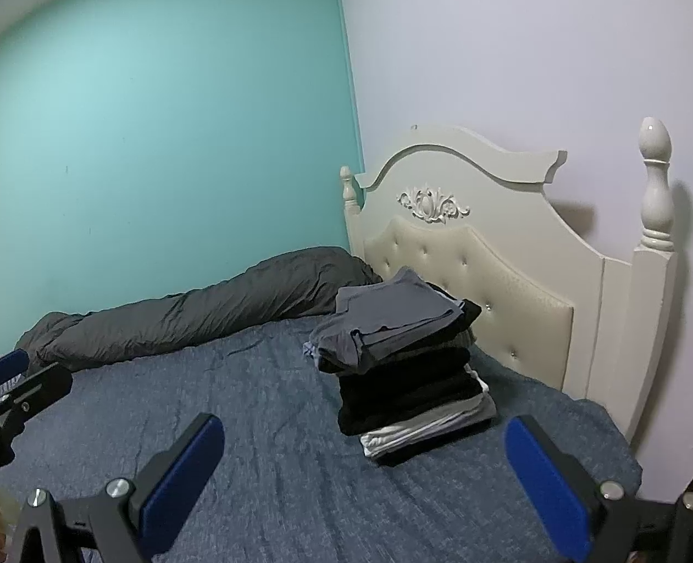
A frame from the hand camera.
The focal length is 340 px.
the rolled grey duvet at (191, 312) distance to camera ... 1243 mm
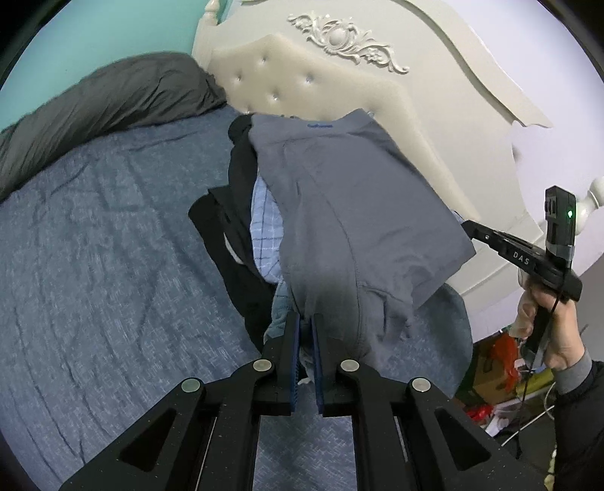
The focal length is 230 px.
the pale blue checked shirt at (263, 230) distance to camera ... 164 mm
